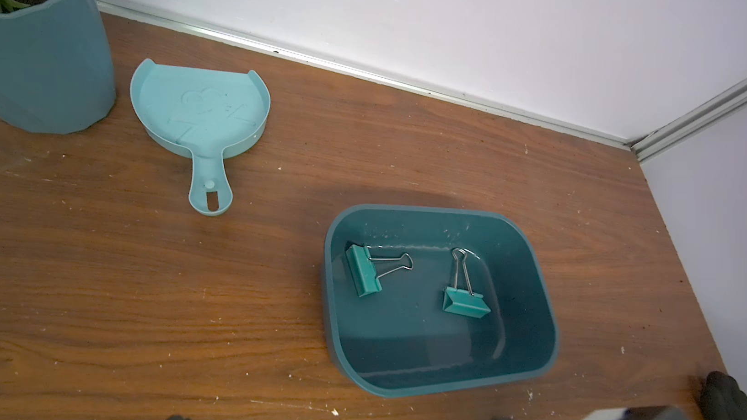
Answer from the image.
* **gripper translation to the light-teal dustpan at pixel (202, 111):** left 0.152 m; up 0.055 m; forward 0.317 m
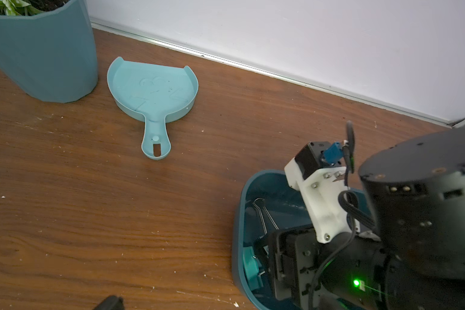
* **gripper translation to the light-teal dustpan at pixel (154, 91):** left 0.105 m; up 0.062 m; forward 0.302 m
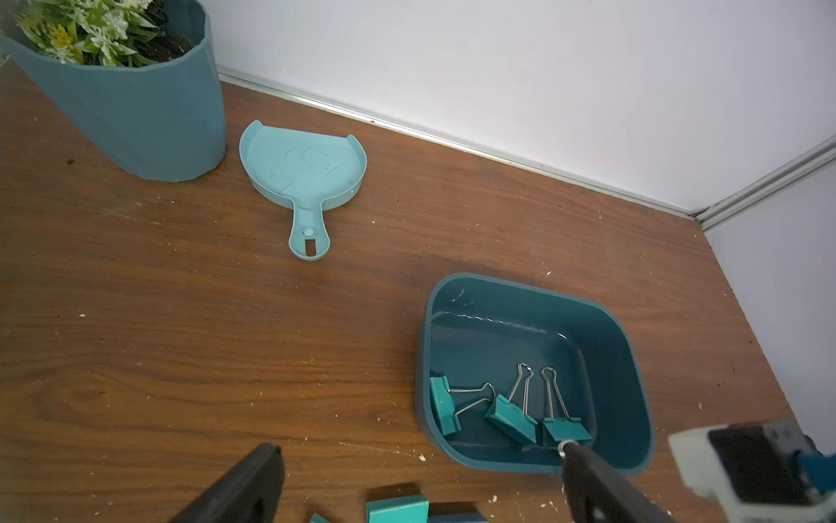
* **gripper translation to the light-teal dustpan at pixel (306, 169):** left 0.140 m; up 0.036 m; forward 0.323 m
